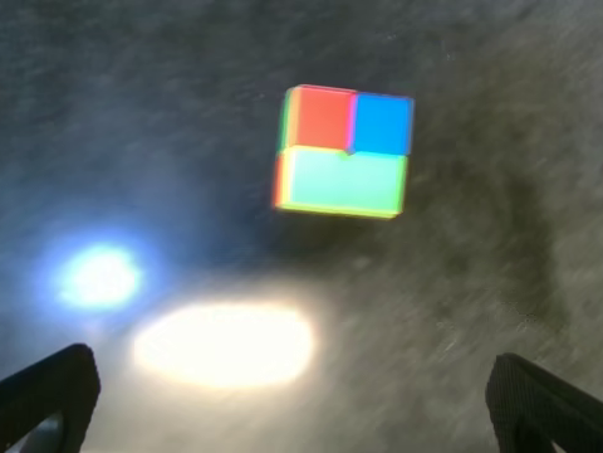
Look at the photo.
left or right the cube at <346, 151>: right
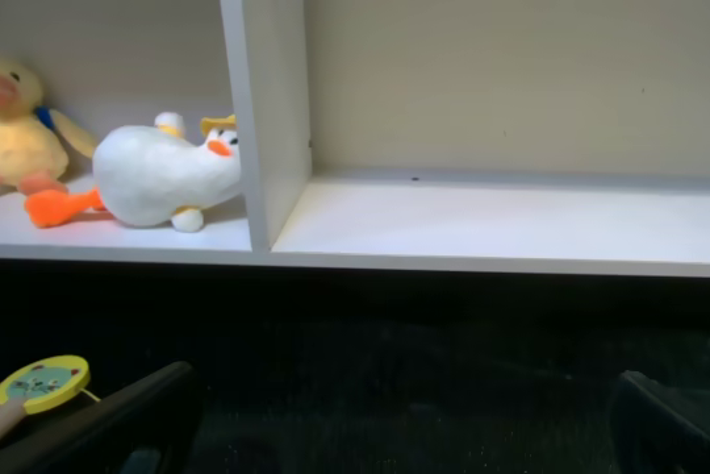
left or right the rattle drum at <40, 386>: left
